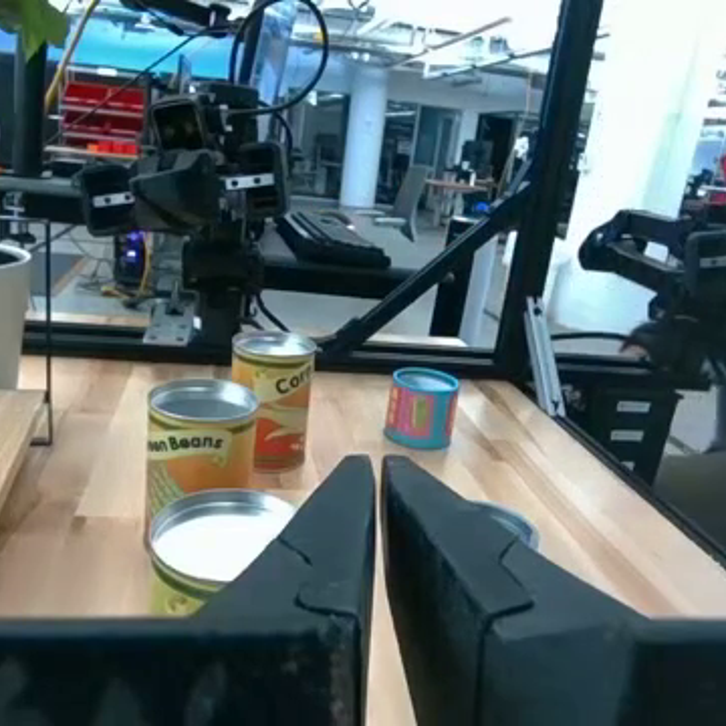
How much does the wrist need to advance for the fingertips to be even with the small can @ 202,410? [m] 0.254 m.
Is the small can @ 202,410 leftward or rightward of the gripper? Left.
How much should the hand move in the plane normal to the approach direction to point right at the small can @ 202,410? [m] 0.078 m left and 0.097 m down.
